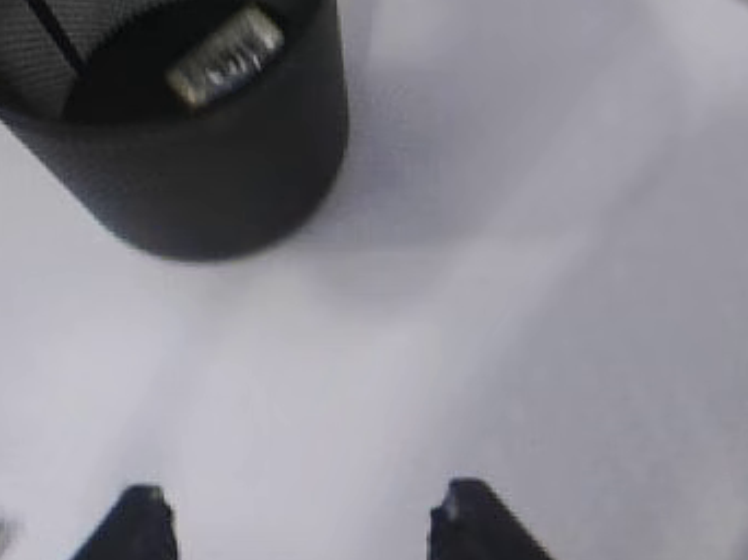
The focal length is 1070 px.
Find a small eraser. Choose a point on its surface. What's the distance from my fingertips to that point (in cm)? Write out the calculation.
Where the fingertips would meet: pixel (295, 513), depth: about 12.1 cm
Small eraser: pixel (219, 62), depth: about 29.5 cm
Ahead = object depth - fingertip depth = 29.5 - 12.1 = 17.4 cm
Right of the fingertips: about -2.3 cm
Down from the fingertips: about -8.8 cm
Distance = sqrt(ahead^2 + right^2 + down^2) = sqrt(17.4^2 + (-2.3)^2 + (-8.8)^2) = 19.6 cm
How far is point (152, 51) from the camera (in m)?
0.30
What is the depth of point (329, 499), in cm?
27.5
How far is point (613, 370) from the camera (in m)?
0.28
